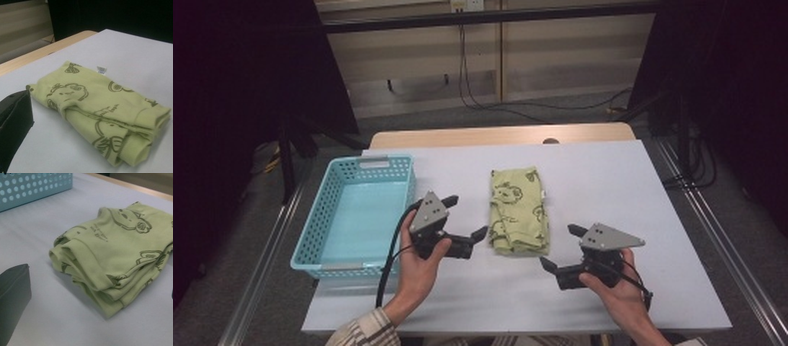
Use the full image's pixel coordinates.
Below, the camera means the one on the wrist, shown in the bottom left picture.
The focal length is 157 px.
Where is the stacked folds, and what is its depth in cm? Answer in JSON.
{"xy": [122, 259], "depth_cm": 19.1}
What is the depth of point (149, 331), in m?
0.16
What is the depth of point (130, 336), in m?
0.15
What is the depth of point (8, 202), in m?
0.34
